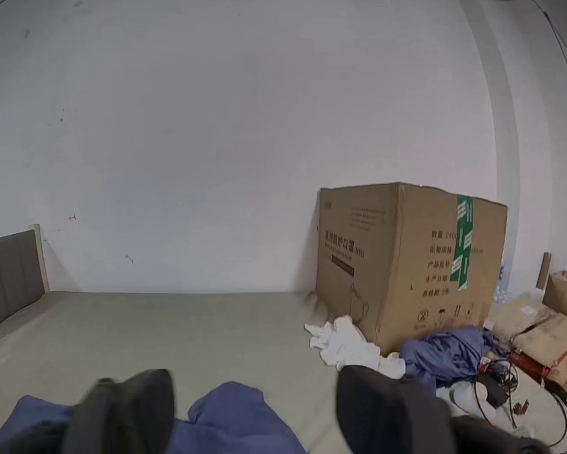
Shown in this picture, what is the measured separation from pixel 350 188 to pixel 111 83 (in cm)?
125.5

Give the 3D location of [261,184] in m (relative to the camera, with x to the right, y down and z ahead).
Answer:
(-0.099, -0.196, 1.119)

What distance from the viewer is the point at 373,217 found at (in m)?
0.689

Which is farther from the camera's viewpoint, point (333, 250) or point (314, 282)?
point (314, 282)

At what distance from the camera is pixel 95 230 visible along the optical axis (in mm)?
994

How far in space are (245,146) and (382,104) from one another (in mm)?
760

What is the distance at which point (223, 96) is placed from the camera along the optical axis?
1041 millimetres

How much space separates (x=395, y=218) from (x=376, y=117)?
83.1 cm

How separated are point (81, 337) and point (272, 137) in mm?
1132

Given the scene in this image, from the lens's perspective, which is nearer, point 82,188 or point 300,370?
point 300,370

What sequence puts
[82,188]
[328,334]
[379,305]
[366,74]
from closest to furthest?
[379,305]
[328,334]
[82,188]
[366,74]

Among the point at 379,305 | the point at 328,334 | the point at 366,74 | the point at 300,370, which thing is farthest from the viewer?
the point at 366,74

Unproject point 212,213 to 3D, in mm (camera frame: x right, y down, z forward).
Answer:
(-322, -66, 1094)

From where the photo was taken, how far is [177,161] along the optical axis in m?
1.040

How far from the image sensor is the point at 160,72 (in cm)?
96.9

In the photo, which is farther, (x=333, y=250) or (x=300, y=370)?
(x=333, y=250)

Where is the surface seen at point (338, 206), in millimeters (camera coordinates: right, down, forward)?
(216, -84, 957)

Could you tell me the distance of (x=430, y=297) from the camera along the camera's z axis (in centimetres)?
61.5

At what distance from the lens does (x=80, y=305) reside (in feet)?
2.669

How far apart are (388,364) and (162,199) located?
109.3 cm

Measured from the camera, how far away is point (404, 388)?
0.069 metres

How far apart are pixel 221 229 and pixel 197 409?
82.4 cm

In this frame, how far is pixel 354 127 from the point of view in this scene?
3.794 feet
